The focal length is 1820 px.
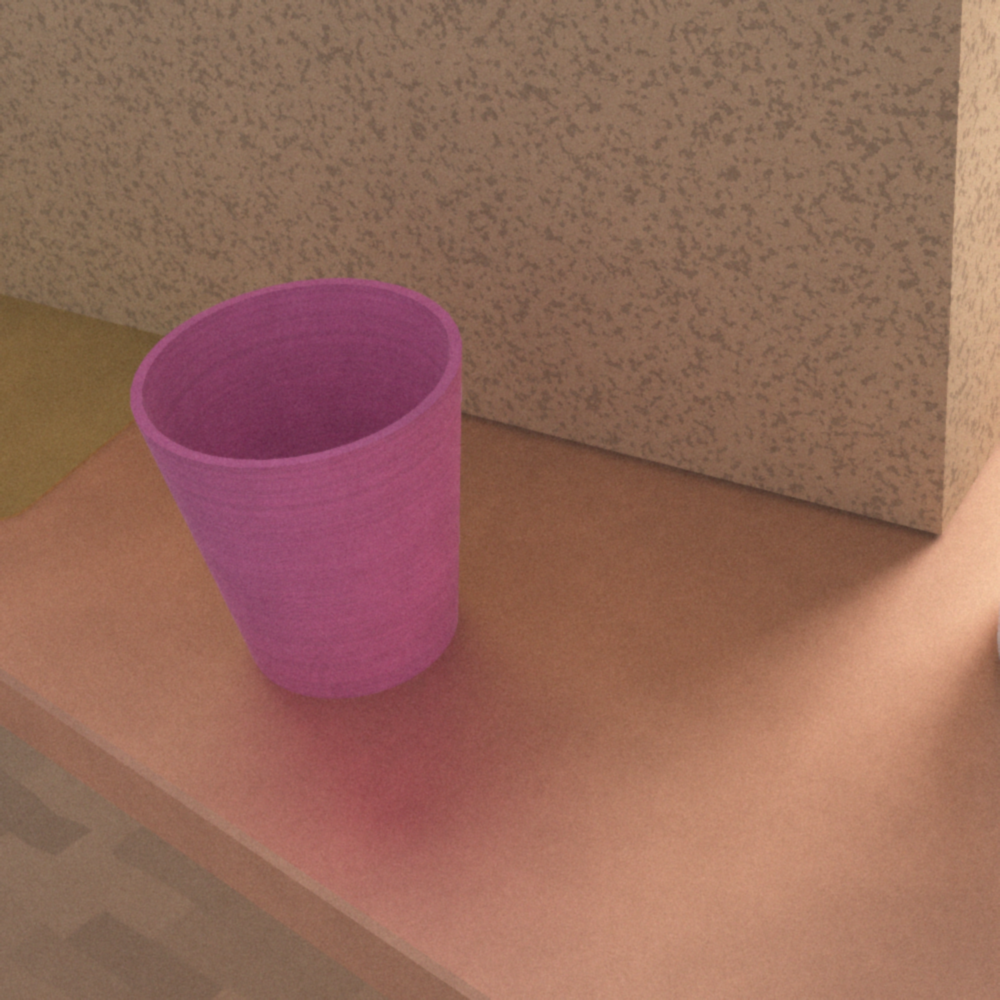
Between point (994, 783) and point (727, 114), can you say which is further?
point (727, 114)

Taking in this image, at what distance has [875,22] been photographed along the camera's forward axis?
42.8 cm

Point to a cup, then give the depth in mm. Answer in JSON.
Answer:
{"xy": [331, 523], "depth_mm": 439}

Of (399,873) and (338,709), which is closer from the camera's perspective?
(399,873)

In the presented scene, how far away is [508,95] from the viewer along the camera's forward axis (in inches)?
19.63

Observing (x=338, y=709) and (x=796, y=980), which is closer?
(x=796, y=980)

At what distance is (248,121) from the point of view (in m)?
0.558

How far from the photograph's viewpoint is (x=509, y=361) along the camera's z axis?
559 millimetres

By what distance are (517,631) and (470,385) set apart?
0.105 metres

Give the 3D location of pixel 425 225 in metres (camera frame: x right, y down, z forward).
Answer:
(-0.022, -0.082, 0.544)

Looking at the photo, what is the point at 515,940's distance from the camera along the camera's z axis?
16.40 inches

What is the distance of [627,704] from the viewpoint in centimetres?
47.2

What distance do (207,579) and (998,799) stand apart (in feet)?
0.766

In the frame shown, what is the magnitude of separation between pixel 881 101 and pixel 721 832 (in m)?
0.180

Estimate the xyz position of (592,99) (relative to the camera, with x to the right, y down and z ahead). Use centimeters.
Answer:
(2.5, -10.7, 48.4)

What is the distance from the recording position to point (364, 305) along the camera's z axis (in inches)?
19.19

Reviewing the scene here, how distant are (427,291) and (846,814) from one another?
215mm

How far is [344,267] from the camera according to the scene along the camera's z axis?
0.574 meters
